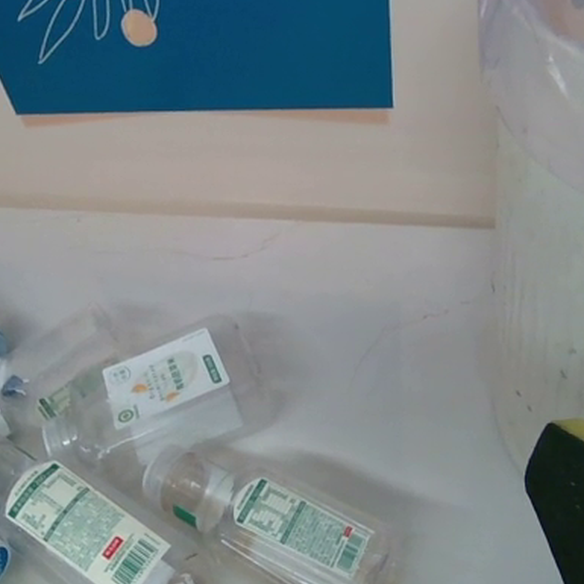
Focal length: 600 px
[INFO] measured fingertip distance to the bottle at 310,543 (millimetres): 269
